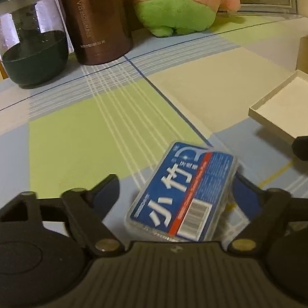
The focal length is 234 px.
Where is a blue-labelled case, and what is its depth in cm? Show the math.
Pixel: (182, 191)
Edge pixels: (150, 179), (223, 206)
Apparent span = sqrt((223 - 150)^2 + (206 - 179)^2) = 78 px
Actual span ≈ 5.1 cm
Depth = focal length * actual span / apparent span = 234 * 5.1 / 78 = 15.3 cm
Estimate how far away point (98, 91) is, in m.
0.301
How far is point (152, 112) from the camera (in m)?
0.257
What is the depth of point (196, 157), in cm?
16.7
